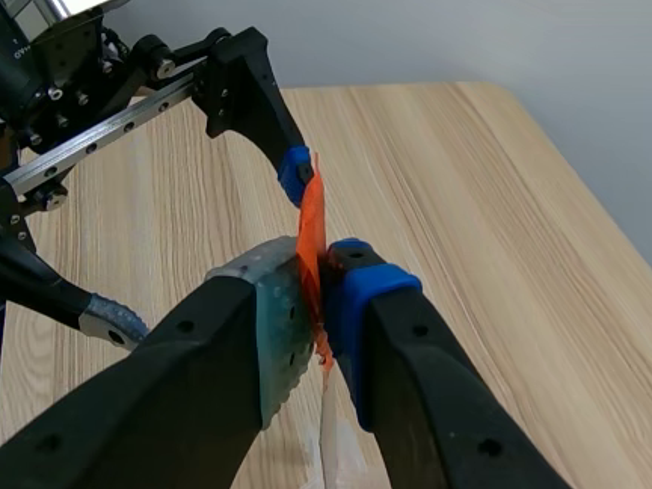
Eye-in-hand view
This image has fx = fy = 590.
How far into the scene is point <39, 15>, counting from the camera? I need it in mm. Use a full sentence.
The distance from the camera to point <39, 15> comes out to 213 millimetres.
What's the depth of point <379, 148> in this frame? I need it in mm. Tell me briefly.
The camera sees point <379, 148> at a depth of 679 millimetres.
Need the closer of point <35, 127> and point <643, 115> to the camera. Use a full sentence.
In the depth comparison of point <35, 127> and point <643, 115>, the closer one is point <35, 127>.
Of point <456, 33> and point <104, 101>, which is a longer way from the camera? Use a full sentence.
Comparing point <104, 101> and point <456, 33>, the more distant object is point <456, 33>.
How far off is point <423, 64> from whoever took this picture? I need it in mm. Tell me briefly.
From the lens, point <423, 64> is about 812 millimetres away.
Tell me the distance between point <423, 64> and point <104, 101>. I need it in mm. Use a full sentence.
Measured point to point, point <423, 64> and point <104, 101> are 619 millimetres apart.
